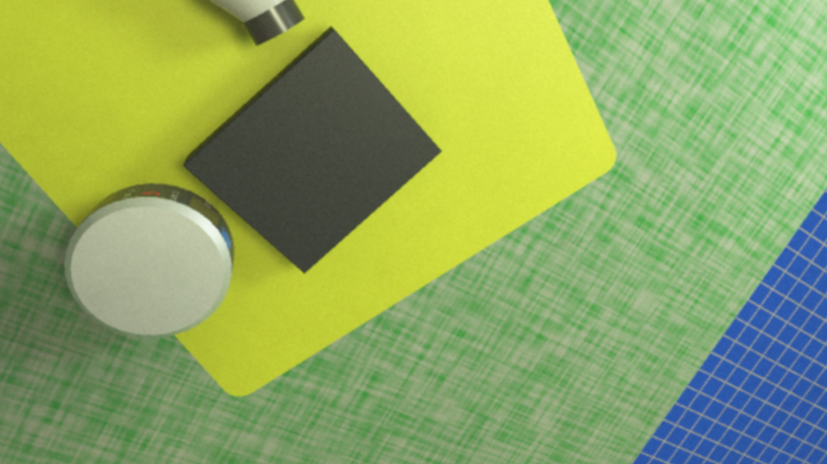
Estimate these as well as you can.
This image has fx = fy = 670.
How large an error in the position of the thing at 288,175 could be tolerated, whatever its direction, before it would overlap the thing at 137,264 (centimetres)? roughly 1.1 cm
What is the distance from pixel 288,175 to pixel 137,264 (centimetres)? roughly 9.4 cm
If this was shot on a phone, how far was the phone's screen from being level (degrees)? roughly 23 deg
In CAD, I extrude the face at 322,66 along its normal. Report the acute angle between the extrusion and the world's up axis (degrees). roughly 0 deg
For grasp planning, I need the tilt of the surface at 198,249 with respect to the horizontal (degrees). roughly 0 deg
